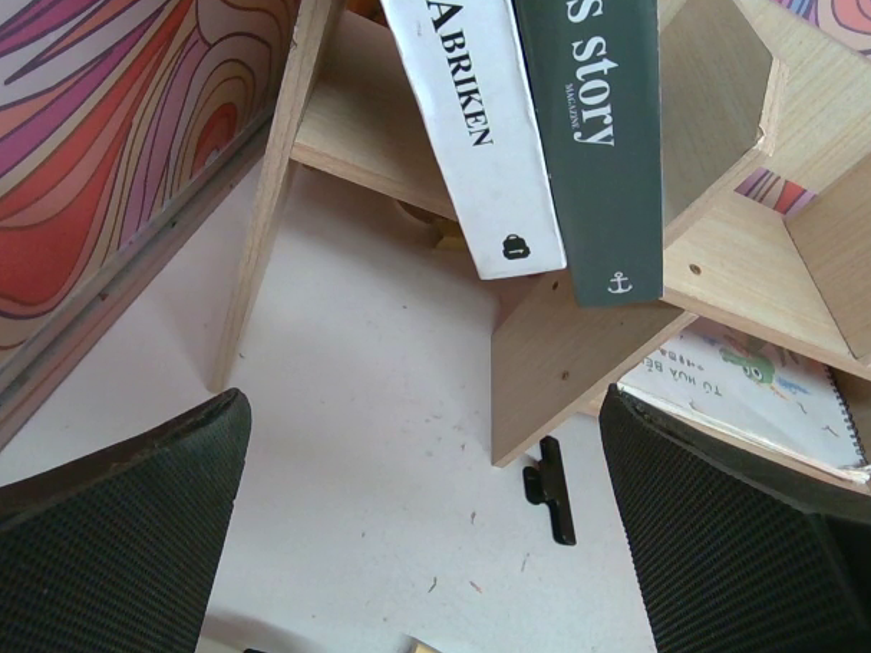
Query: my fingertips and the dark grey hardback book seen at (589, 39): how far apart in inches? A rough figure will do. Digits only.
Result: 5
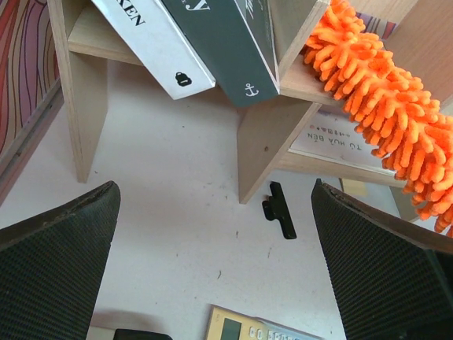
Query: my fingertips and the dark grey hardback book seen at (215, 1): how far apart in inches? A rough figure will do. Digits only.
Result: 4
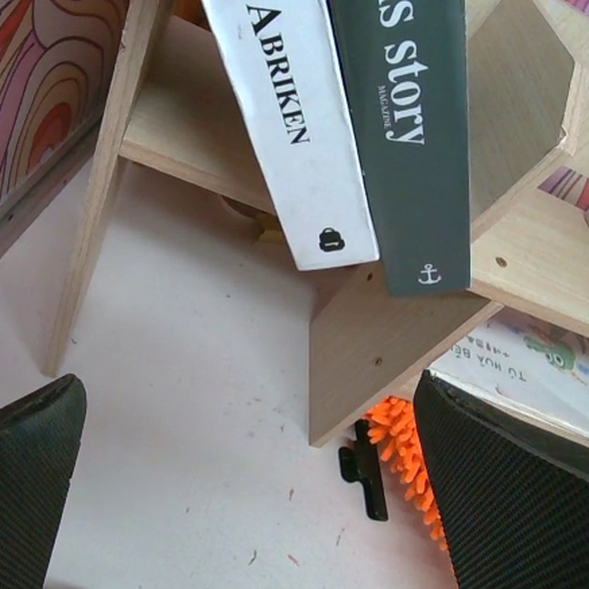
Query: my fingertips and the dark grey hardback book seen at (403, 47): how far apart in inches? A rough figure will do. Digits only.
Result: 5
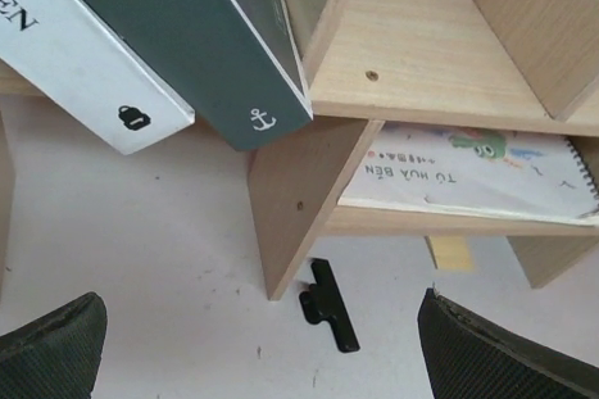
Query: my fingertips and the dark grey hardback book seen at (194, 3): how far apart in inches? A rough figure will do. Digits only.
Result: 4
